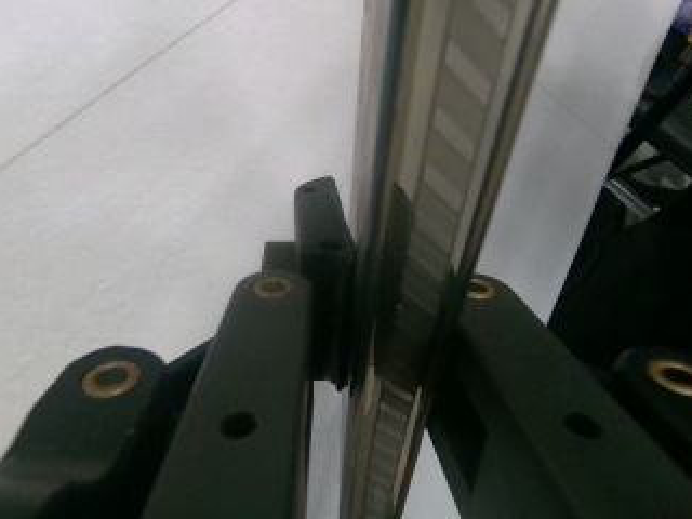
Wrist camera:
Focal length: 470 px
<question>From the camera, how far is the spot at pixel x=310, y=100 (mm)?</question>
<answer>Around 206 millimetres.</answer>
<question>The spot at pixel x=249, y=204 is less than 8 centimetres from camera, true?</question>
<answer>nope</answer>
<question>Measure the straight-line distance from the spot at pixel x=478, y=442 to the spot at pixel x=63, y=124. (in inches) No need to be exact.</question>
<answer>Best guess: 7 inches.</answer>
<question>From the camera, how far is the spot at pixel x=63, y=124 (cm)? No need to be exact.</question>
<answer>Close to 16 centimetres.</answer>
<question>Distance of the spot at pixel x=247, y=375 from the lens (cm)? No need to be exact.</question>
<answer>That's 6 centimetres.</answer>
